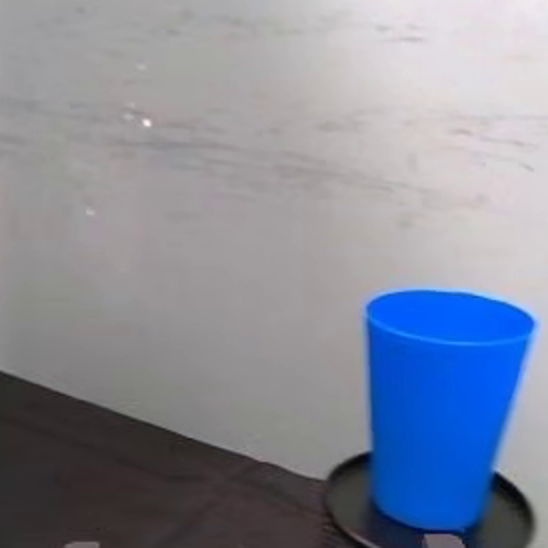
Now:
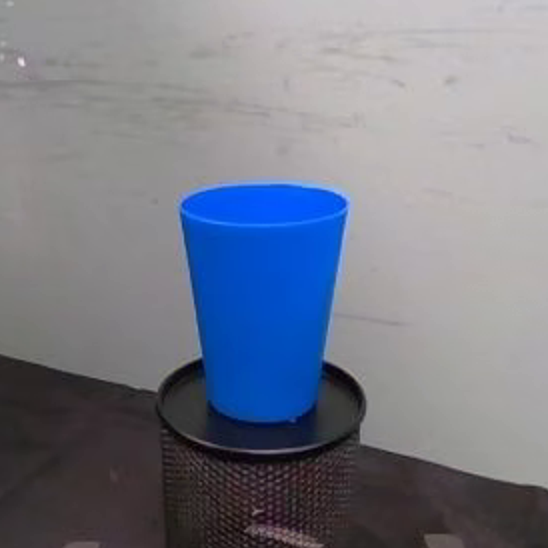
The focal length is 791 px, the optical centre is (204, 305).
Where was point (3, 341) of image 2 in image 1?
[102, 388]
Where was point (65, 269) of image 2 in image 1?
[171, 323]
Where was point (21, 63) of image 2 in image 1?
[146, 123]
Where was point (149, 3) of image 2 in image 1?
[278, 74]
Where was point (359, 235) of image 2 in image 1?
hidden
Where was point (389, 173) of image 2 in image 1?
[512, 255]
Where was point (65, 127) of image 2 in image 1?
[184, 187]
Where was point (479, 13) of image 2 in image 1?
out of view
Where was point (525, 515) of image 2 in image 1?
out of view
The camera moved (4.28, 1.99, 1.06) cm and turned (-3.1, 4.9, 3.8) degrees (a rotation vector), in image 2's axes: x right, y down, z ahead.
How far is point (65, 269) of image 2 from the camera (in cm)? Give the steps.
Match in image 1: (171, 323)
Lens distortion: small
Corrected for the turn = (171, 323) rotated by (3.1, -4.9, -3.8) degrees = (103, 285)
Shift in x = 103 - 65 = 38 px
Pixels from centre = 103 - 204 = -101 px
Depth = (focal length * move right - pixels from centre * move ahead) / shift = (791 * 4.28 - (-101) * 1.06) / 38 = (3385.48 - (-107.06)) / 38 = 3492.54 / 38 = 91.9 cm
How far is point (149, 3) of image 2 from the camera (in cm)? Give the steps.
Match in image 1: (278, 74)
Lens distortion: small
Corrected for the turn = (278, 74) rotated by (3.1, -4.9, -3.8) degrees = (194, 25)
Shift in x = 194 - 149 = 45 px
Pixels from centre = 194 - 204 = -10 px
Depth = (focal length * move right - pixels from centre * move ahead) / shift = (791 * 4.28 - (-10) * 1.06) / 45 = (3385.48 - (-10.6)) / 45 = 3396.08 / 45 = 75.5 cm
